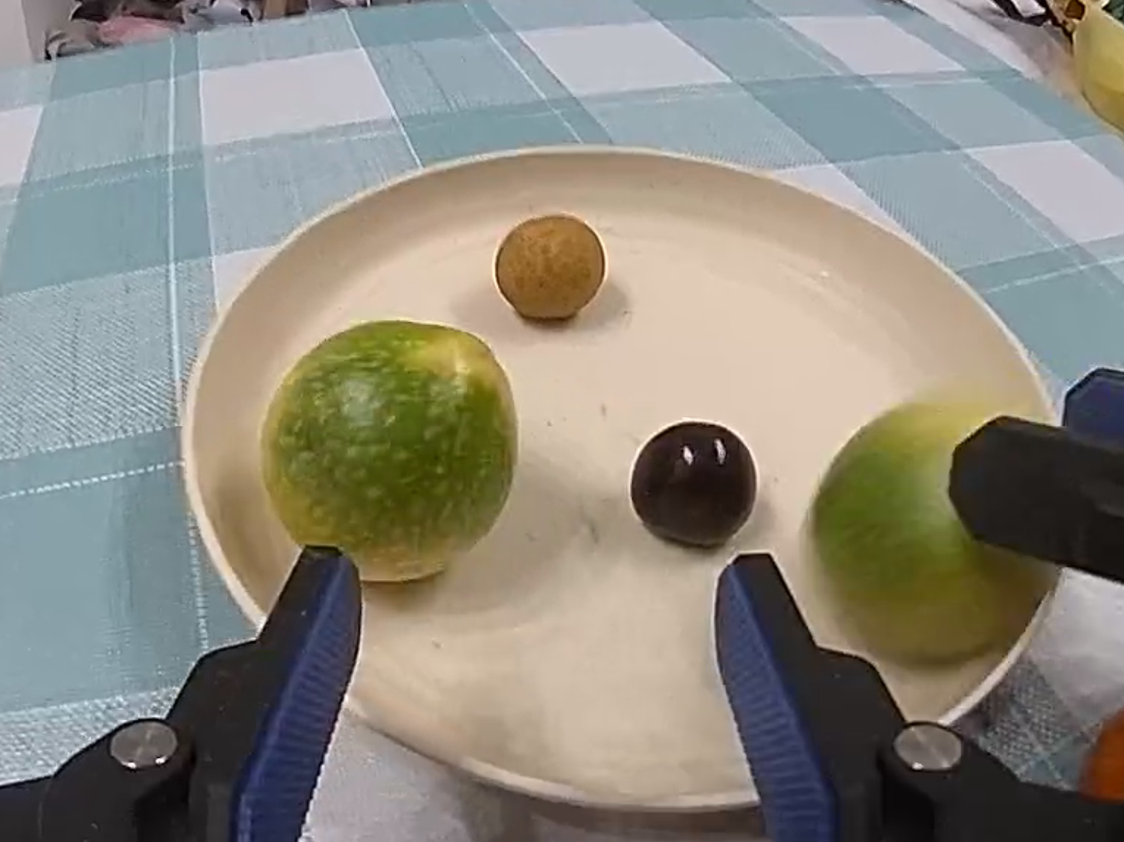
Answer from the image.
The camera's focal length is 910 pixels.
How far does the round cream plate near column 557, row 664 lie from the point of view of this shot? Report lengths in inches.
6.5 in
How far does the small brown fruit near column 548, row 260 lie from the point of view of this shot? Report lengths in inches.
9.0 in
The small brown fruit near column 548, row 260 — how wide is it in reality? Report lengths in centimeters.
2.8 cm
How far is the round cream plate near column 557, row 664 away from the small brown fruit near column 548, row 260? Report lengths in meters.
0.104 m
